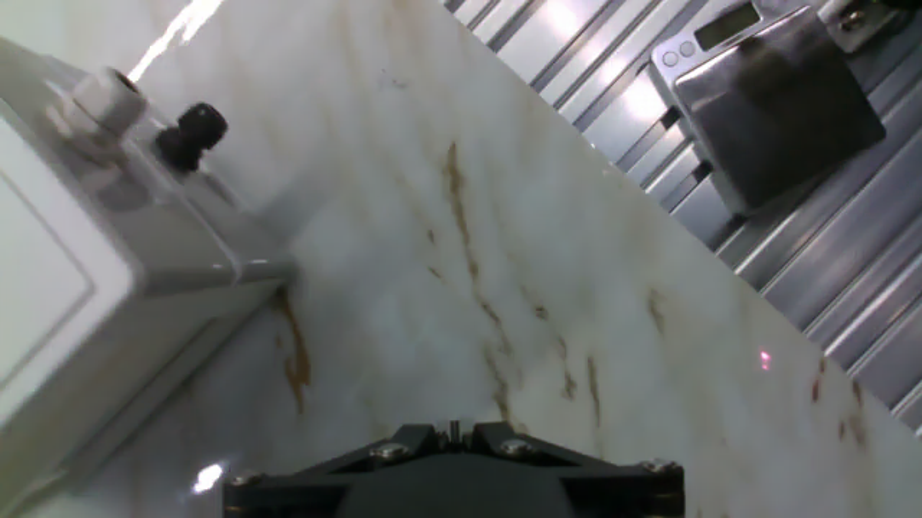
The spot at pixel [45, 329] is 200 millimeters above the table.
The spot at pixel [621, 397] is 0 millimeters above the table.
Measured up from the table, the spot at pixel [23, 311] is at 199 millimeters.
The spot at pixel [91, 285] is 199 millimeters above the table.
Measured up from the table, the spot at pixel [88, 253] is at 199 millimeters.
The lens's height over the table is 439 millimeters.
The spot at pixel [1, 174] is 199 millimeters above the table.
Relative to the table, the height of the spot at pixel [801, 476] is 0 millimeters.
